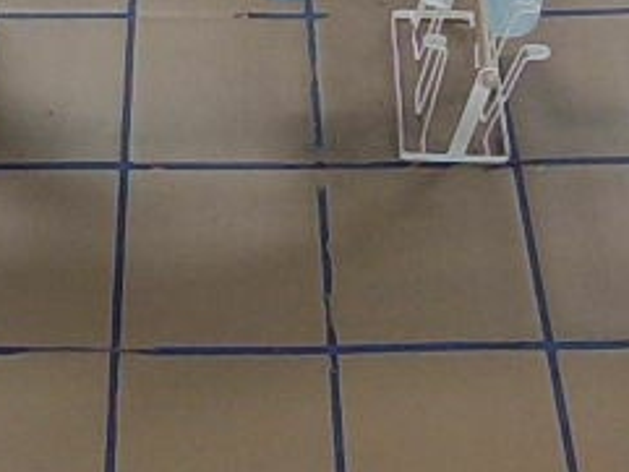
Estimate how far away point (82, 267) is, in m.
1.11
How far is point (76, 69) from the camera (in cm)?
125.7
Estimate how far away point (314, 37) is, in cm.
127.4
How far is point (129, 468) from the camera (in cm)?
100.0
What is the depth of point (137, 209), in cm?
115.1
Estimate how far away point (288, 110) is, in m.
1.22
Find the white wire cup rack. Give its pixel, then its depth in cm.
(450, 89), 121.9 cm
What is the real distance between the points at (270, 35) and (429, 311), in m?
0.43
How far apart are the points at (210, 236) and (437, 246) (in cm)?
26.5
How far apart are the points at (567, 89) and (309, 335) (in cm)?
48.0
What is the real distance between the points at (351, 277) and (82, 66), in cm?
45.1
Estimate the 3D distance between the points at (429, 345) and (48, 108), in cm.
55.2
